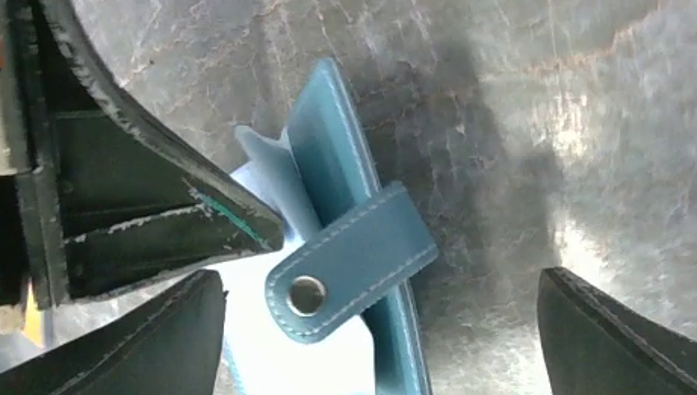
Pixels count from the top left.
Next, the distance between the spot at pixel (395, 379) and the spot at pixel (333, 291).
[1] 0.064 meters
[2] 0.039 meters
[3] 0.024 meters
[2]
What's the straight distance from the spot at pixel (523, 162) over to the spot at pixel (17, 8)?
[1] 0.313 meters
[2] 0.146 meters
[2]
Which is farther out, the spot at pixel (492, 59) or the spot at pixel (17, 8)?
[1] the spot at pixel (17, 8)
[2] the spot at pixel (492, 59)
[2]
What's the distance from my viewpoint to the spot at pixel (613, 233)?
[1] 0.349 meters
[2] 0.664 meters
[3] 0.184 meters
[3]
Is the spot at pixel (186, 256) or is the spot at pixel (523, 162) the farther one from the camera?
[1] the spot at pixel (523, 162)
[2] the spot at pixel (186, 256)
[2]
